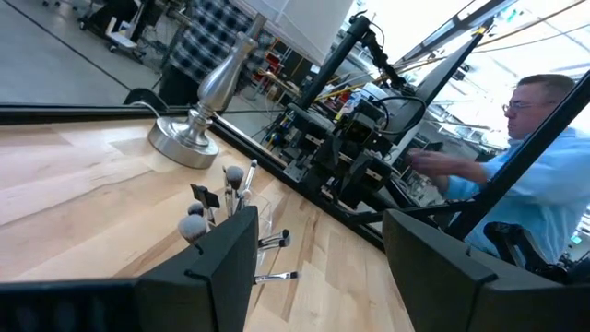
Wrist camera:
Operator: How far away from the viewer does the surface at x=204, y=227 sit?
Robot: It's 9.3 in away.
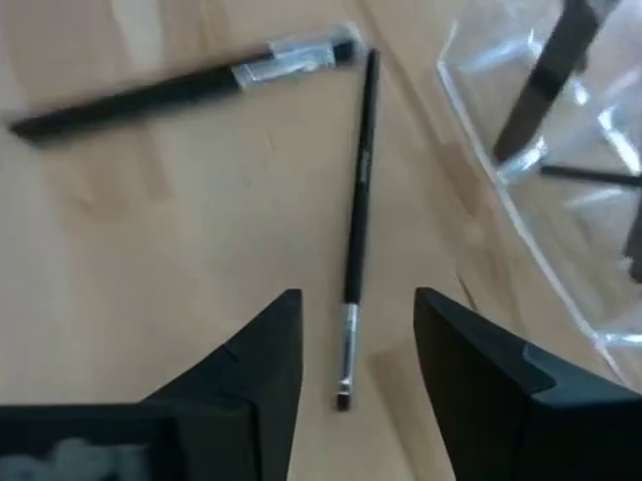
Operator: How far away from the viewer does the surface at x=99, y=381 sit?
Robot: It's 5.9 in away.
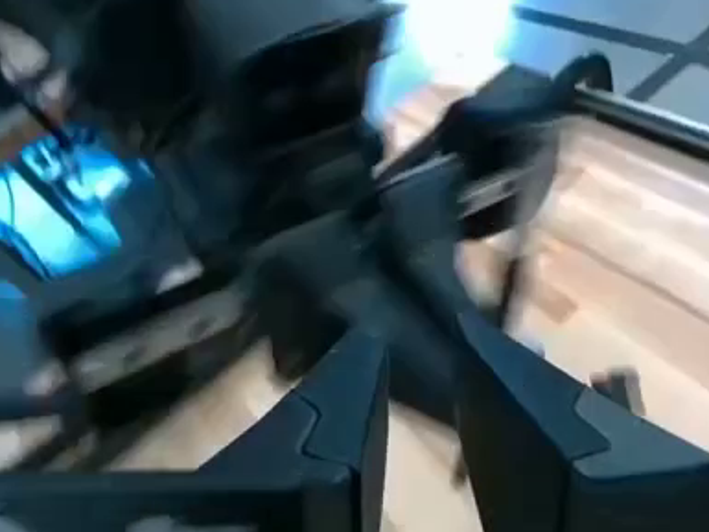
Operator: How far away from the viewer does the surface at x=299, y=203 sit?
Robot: It's 7.2 in away.
